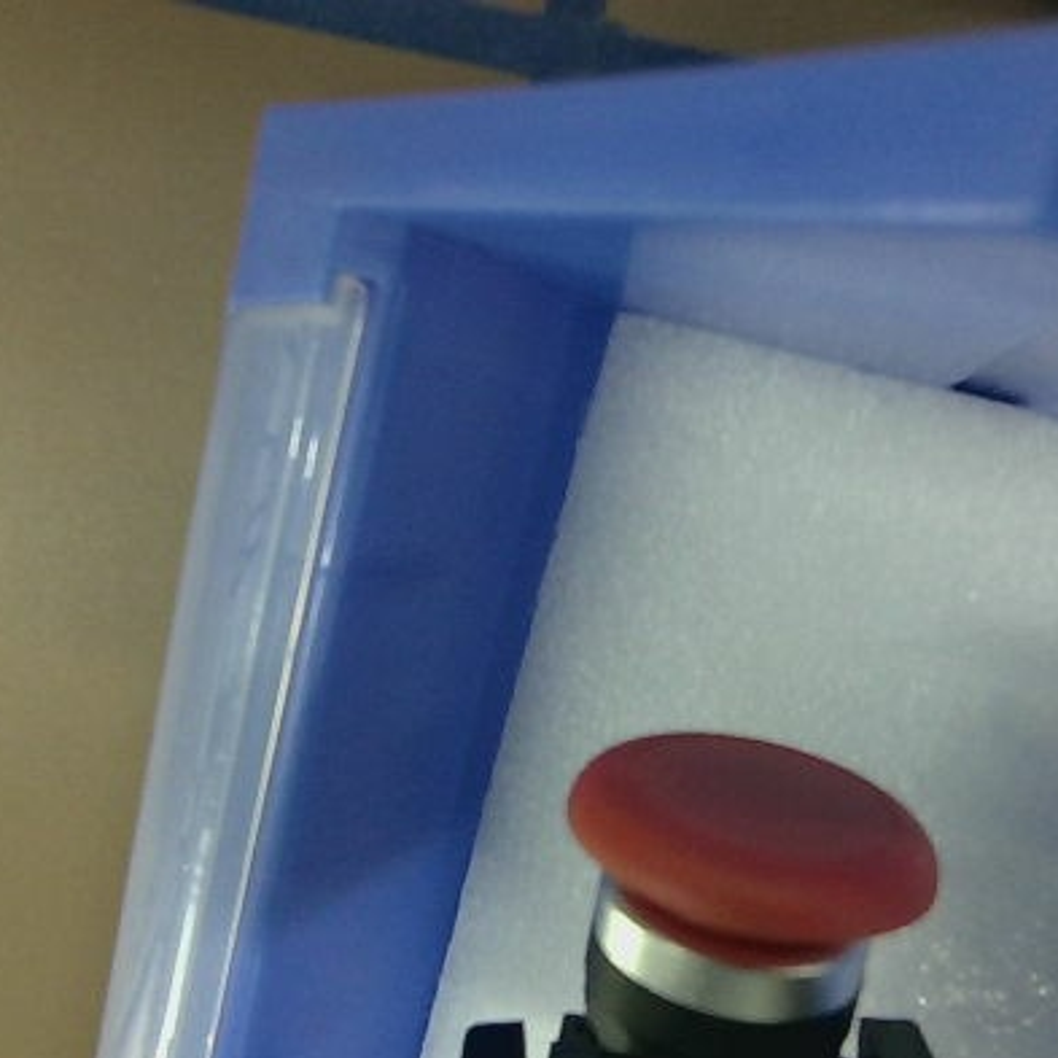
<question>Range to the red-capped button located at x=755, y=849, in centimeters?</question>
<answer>13.5cm</answer>
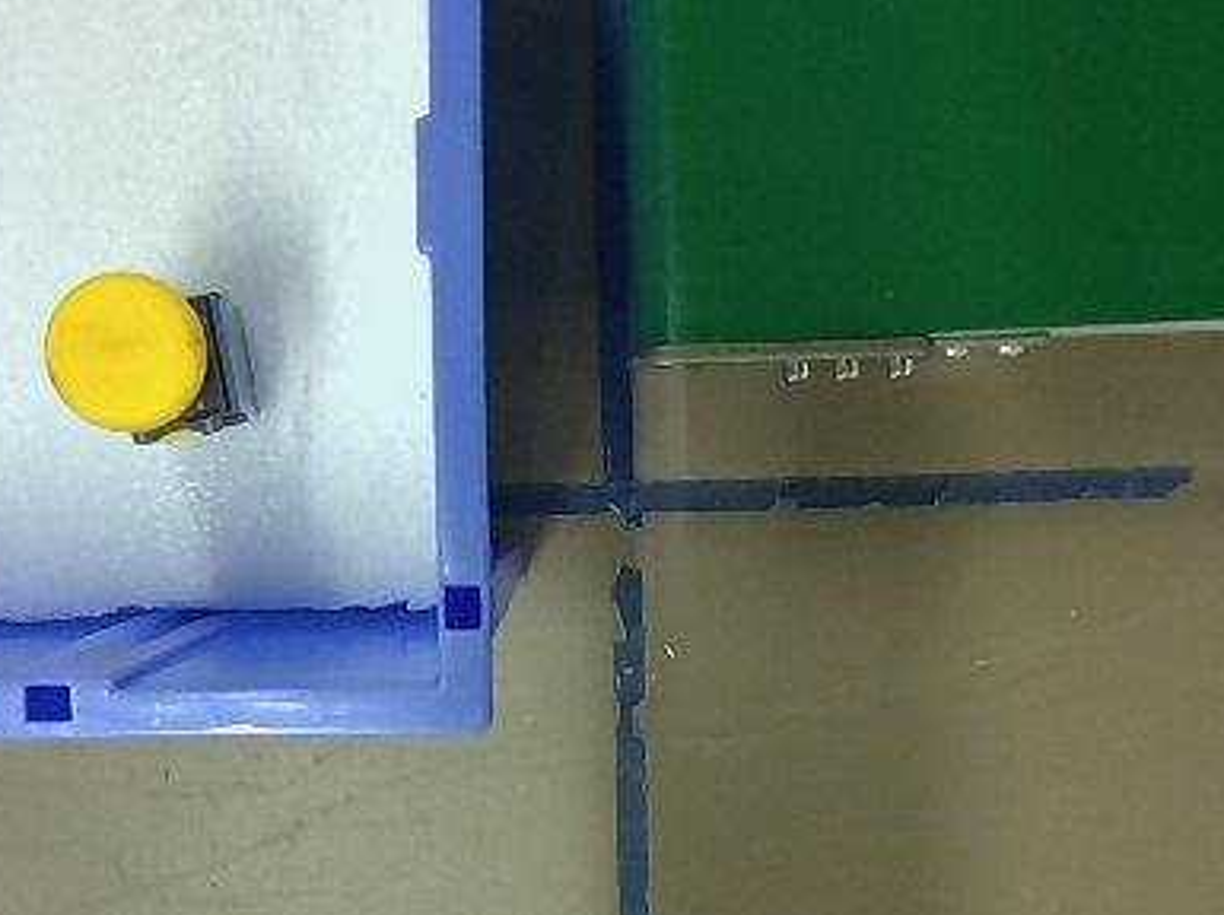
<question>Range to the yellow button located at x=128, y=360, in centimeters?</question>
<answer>36.2cm</answer>
